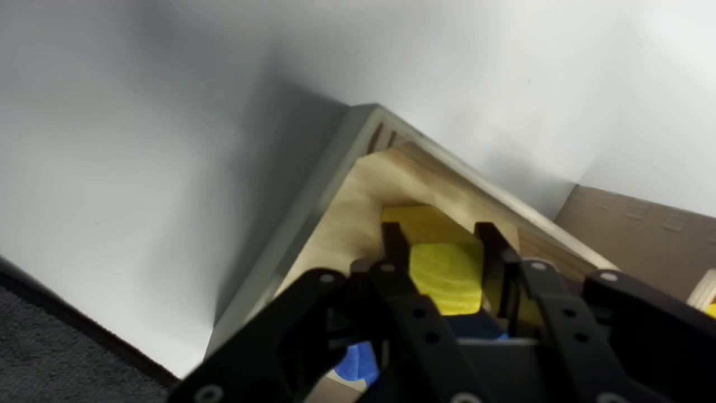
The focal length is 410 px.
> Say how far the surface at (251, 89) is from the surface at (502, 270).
12.8 cm
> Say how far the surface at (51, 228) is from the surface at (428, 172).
17.3 cm
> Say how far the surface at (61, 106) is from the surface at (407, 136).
14.2 cm
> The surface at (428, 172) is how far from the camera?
20.7 cm
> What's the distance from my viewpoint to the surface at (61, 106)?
16.8 cm
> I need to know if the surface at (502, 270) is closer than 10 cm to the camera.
no
